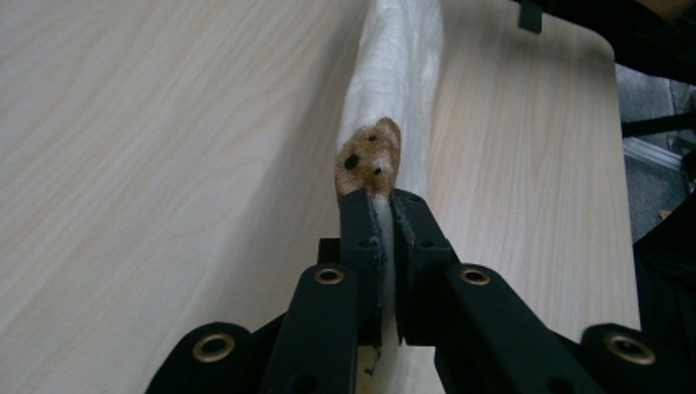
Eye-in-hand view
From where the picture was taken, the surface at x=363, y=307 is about 7.8 centimeters away.
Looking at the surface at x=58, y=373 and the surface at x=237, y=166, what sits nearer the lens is the surface at x=58, y=373.
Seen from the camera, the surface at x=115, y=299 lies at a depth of 16.1 centimeters.
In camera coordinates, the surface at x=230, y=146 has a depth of 21.1 centimeters.
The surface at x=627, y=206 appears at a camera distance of 24.1 centimeters.
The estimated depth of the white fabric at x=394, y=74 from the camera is 12.7 centimeters.
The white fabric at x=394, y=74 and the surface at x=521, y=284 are 14.2 centimeters apart.
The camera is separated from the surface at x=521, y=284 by 19.9 centimeters.
